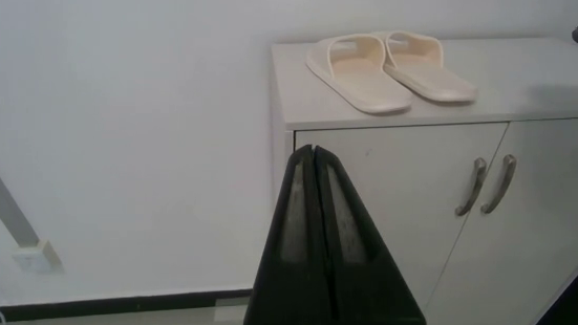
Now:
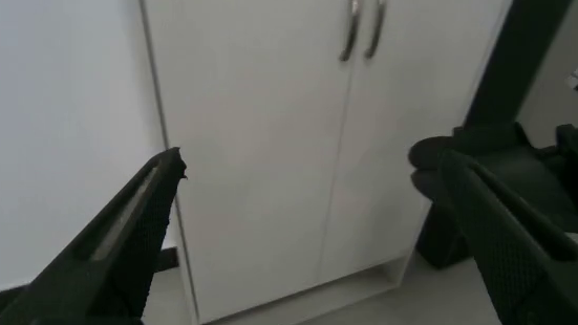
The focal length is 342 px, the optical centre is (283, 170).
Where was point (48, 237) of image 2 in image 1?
[180, 260]
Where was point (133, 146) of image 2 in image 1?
[256, 206]
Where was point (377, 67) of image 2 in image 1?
[493, 220]
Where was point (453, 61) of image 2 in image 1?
[577, 215]
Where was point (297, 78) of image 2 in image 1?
[413, 224]
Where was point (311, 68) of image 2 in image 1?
[427, 219]
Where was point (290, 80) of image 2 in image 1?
[406, 225]
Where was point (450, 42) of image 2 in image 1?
[577, 201]
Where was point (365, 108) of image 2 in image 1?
[472, 246]
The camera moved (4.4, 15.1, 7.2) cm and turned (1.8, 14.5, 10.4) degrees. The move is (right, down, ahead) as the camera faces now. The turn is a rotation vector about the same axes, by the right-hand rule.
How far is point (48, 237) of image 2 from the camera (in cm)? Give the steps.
Same point in image 1: (180, 260)
Lens distortion: small
Corrected for the turn = (180, 260) rotated by (-1.8, -14.5, -10.4) degrees = (97, 310)
Shift in y = 310 - 237 = 73 px
Pixels from centre = 310 - 170 = 140 px
Depth = (focal length * move down - pixels from centre * move ahead) / shift = (342 * 15.1 - 140 * 7.2) / 73 = (5164.2 - 1008) / 73 = 4156.2 / 73 = 56.9 cm
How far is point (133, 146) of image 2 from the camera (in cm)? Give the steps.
Same point in image 1: (256, 206)
Lens distortion: small
Corrected for the turn = (256, 206) rotated by (-1.8, -14.5, -10.4) degrees = (174, 232)
Shift in y = 232 - 146 = 86 px
Pixels from centre = 232 - 170 = 62 px
Depth = (focal length * move down - pixels from centre * move ahead) / shift = (342 * 15.1 - 62 * 7.2) / 86 = (5164.2 - 446.4) / 86 = 4717.8 / 86 = 54.9 cm
